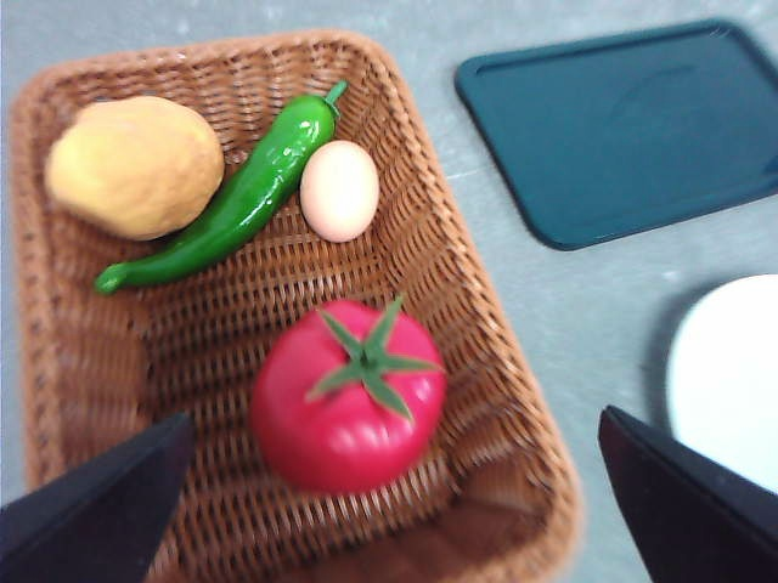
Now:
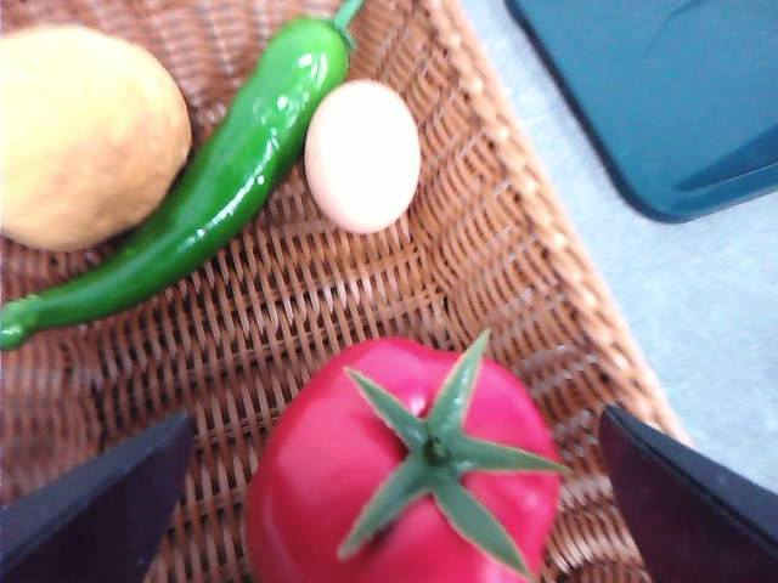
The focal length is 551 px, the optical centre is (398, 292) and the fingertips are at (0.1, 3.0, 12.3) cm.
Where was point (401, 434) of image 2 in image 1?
[347, 348]
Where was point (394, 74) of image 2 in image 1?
[366, 136]
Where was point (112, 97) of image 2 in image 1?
[180, 142]
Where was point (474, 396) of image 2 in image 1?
[394, 333]
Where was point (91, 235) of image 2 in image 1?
[157, 230]
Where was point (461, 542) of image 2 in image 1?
[376, 405]
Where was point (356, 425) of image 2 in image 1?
[321, 344]
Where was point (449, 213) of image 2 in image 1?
[397, 231]
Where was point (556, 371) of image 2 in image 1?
[457, 334]
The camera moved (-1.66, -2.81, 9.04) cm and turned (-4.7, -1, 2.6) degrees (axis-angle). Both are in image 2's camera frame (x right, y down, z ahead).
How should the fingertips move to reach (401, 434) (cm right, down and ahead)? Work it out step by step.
In image 1: (347, 348)
Lens distortion: small
With the camera's turn undone = (347, 348) rotated by (4.7, 1, -2.6) degrees = (358, 305)
Parallax in y = 305 - 434 = -129 px
Pixels from centre = 305 - 292 = 13 px
Depth = (focal length · move down - pixels from centre · move ahead) / parallax = (551 · (-2.81) - 13 · 9.04) / (-129) = (-1548.31 - 117.52) / (-129) = -1665.83 / (-129) = 12.9 cm
Right of the camera = (x - centre x) · depth / focal length = (401 - 398) · 12.9 / 551 = 0.1 cm
Down from the camera = (y - centre y) · depth / focal length = (434 - 292) · 12.9 / 551 = 3.3 cm
Offset = (right, down, depth) - fingertips = (0.1, 3.3, 12.9) - (0.1, 3.0, 12.3) = (0.0, 0.3, 0.6) cm
Is that point where the fingertips would close? yes
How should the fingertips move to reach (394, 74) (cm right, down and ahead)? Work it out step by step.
In image 1: (366, 136)
Lens distortion: small
With the camera's turn undone = (366, 136) rotated by (4.7, 1, -2.6) degrees = (367, 88)
Parallax in x = 367 - 394 = -27 px
Pixels from centre = 367 - 398 = -31 px
Depth = (focal length · move right - pixels from centre · move ahead) / parallax = (551 · (-1.66) - (-31) · 9.04) / (-27) = (-914.66 - (-280.24)) / (-27) = -634.42 / (-27) = 23.5 cm
Right of the camera = (x - centre x) · depth / focal length = (394 - 398) · 23.5 / 551 = -0.2 cm
Down from the camera = (y - centre y) · depth / focal length = (74 - 292) · 23.5 / 551 = -9.3 cm
Offset = (right, down, depth) - fingertips = (-0.2, -9.3, 23.5) - (0.1, 3.0, 12.3) = (-0.3, -12.3, 11.2) cm
Is that point where the fingertips would close? no
